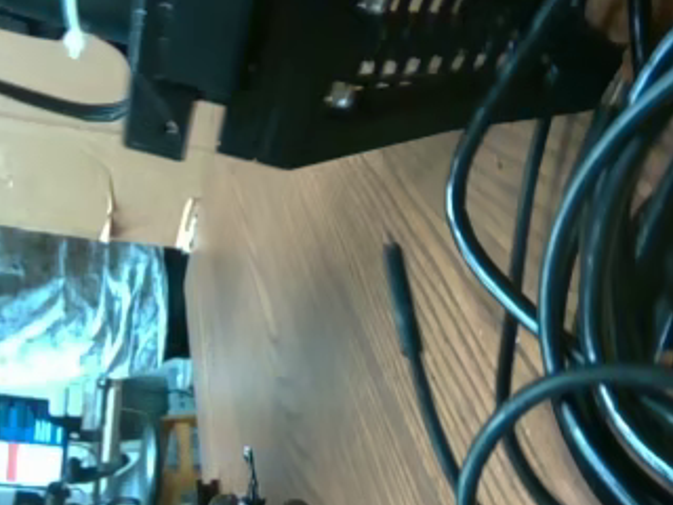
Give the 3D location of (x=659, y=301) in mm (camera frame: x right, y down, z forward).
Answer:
(66, 10, 147)

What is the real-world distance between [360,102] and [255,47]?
27 mm

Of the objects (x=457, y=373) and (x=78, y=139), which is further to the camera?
(x=78, y=139)

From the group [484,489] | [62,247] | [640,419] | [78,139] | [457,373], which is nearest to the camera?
[640,419]

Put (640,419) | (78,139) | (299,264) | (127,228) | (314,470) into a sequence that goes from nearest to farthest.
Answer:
(640,419)
(314,470)
(299,264)
(78,139)
(127,228)

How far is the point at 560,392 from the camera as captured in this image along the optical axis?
0.136 metres

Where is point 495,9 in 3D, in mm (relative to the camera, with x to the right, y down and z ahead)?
(32, -50, 145)

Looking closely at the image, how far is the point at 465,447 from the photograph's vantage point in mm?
212

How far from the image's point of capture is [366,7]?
134mm

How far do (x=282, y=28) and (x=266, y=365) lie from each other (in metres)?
0.319

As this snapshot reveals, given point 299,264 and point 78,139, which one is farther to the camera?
point 78,139

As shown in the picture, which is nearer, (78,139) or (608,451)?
(608,451)

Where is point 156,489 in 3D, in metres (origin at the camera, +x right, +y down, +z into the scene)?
(-0.446, 0.587, 1.634)

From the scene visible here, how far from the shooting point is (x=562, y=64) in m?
0.156

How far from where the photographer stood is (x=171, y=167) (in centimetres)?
87.6

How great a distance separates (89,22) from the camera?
14.2 centimetres

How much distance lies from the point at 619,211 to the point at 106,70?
708 mm

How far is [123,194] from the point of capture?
0.885 m

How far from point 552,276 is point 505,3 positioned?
57 millimetres

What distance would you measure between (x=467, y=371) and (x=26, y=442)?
208.5 cm

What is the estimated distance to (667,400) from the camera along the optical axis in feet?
0.432

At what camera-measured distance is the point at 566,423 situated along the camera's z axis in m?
0.146

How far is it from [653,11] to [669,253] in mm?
57
